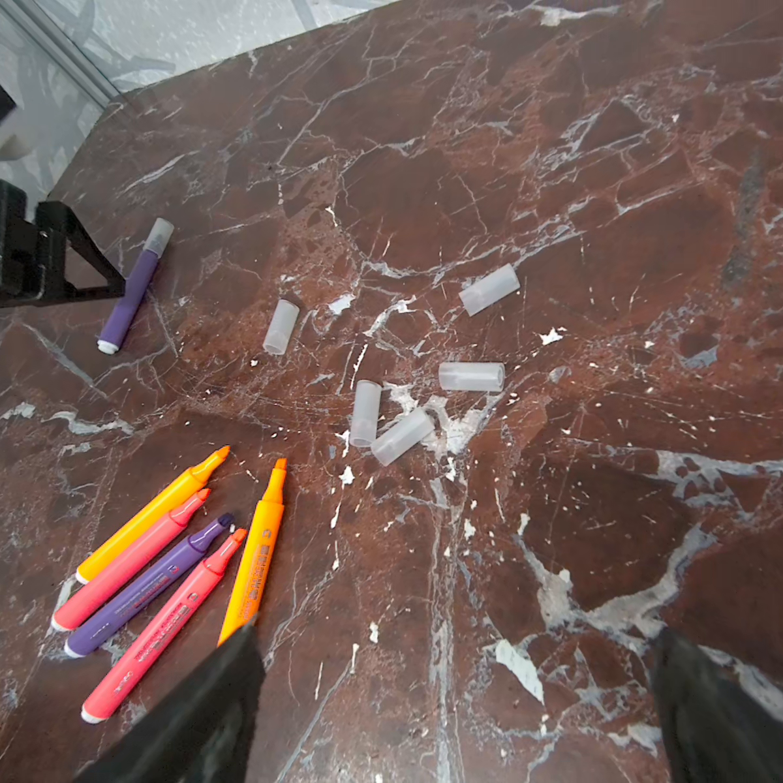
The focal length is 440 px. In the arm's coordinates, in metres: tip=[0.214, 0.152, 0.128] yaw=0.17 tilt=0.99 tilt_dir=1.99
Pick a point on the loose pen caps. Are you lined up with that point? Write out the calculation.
Loose pen caps: pixel (472, 377)
Going straight down, the gripper lands at: (548, 644)
Gap right in the image ≈ -0.028 m
Gap up in the image ≈ 0.124 m
Image right, in the arm's axes = (cos(yaw), sin(yaw)) = (cos(0.17), sin(0.17)) = (0.986, 0.169)
Image up, in the arm's axes = (-sin(yaw), cos(yaw)) = (-0.169, 0.986)
Move = gap right × image right + gap up × image up = -0.028 × (0.986, 0.169) + 0.124 × (-0.169, 0.986) = (-0.049, 0.118) m
New position = tip + move = (0.214, 0.152) + (-0.049, 0.118) = (0.165, 0.270) m
Length of the move = √((-0.049)² + 0.118²) = 0.128 m
Lined up (within 0.02 m)? 0.128 ≥ 0.02, so no
